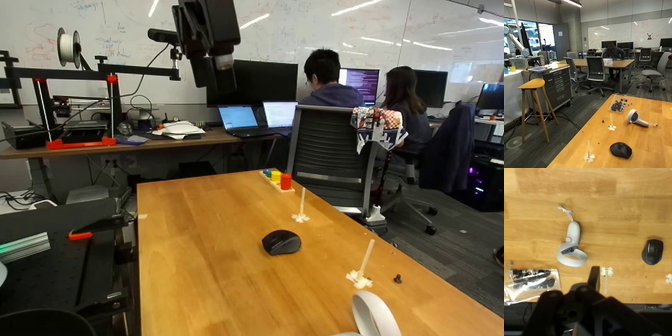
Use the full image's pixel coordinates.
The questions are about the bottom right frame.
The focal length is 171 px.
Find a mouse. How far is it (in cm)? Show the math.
Location: (652, 252)
Edge pixels: (650, 265), (654, 238)
Apparent span = √((654 − 650)² + (265 − 238)²) = 27 px
Real span ≈ 9.2 cm
Depth = focal length × real span ÷ apparent span = 171 × 9.2 ÷ 27 = 58.3 cm
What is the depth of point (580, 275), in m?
0.658
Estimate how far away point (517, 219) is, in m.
0.535
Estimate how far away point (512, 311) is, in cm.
201.2
